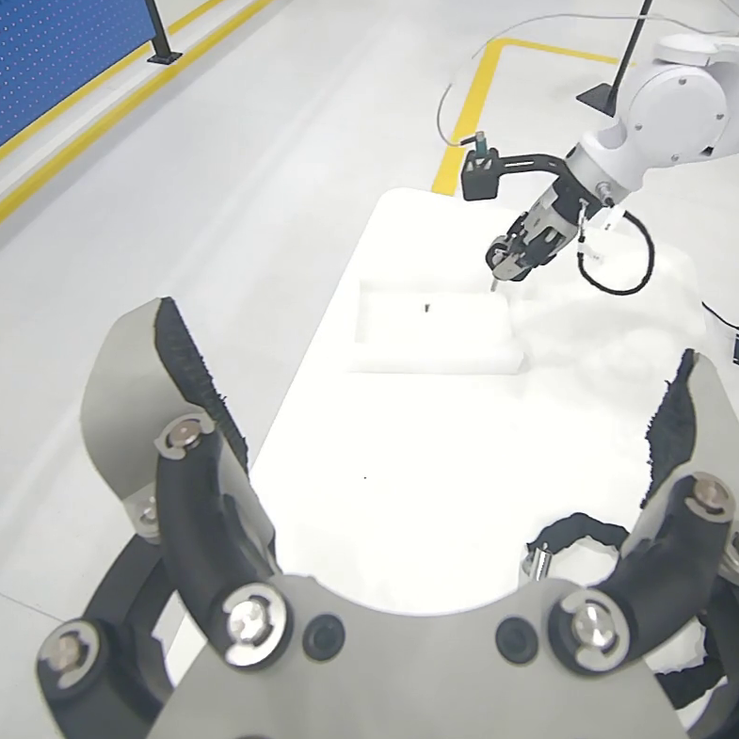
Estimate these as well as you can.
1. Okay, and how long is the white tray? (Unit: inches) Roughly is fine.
Maybe 10 inches.
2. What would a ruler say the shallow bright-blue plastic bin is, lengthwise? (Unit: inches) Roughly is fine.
I can't spot any shallow bright-blue plastic bin.
